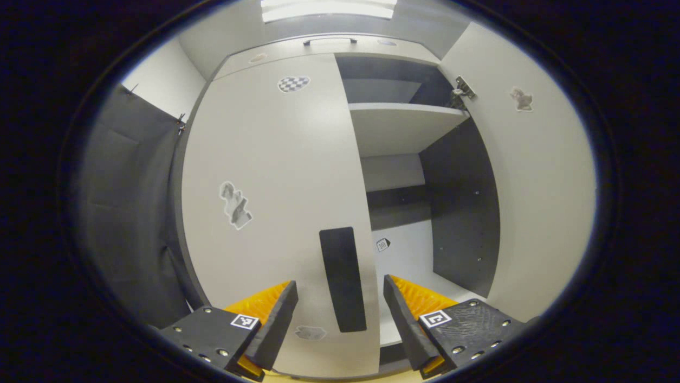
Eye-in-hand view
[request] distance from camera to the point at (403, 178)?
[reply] 0.503 m
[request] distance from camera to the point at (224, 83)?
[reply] 0.219 m
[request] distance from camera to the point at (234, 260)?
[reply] 0.170 m
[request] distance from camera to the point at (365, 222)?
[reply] 0.179 m
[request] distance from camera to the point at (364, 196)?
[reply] 0.184 m
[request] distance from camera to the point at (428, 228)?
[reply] 0.481 m
